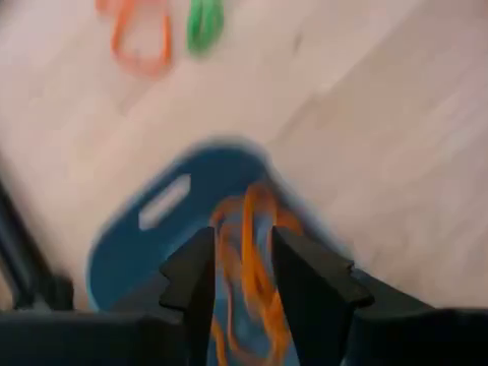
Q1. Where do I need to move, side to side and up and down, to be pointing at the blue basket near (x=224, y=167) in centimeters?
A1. Left by 0.3 centimetres / up by 0.8 centimetres

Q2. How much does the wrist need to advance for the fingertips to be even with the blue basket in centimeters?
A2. 6.1 centimetres

